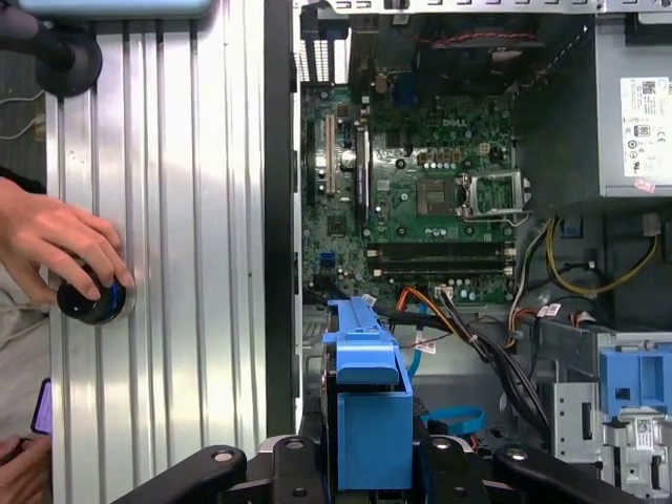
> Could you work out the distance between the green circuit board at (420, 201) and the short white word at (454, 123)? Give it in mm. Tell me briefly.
Straight line: 96 mm.
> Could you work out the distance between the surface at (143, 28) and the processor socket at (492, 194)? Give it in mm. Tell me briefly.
Straight line: 451 mm.
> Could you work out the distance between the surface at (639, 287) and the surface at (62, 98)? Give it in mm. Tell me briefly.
Straight line: 666 mm.
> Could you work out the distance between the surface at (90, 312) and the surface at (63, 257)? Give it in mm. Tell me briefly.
Straight line: 63 mm.
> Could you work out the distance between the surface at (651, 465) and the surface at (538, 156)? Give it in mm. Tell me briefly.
Straight line: 284 mm.
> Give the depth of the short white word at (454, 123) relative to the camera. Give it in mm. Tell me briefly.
That's 464 mm.
